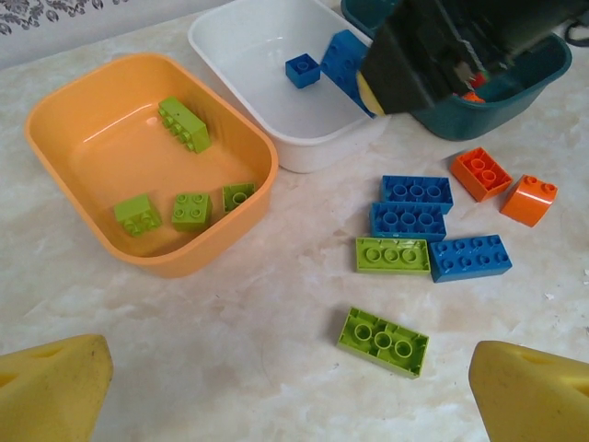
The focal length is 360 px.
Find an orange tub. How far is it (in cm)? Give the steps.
Position in the image: (198, 261)
Opposite edges: (80, 215), (228, 104)
Size in pixels = sqrt((228 - 80)^2 + (215 - 104)^2) = 185 px
Actual size ≈ 16.3 cm
Depth = focal length * actual size / size in pixels = 360 * 16.3 / 185 = 31.7 cm
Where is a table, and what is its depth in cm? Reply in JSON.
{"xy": [277, 305], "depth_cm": 31.5}
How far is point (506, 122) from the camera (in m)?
0.412
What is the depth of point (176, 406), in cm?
27.7
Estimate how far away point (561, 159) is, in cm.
38.3
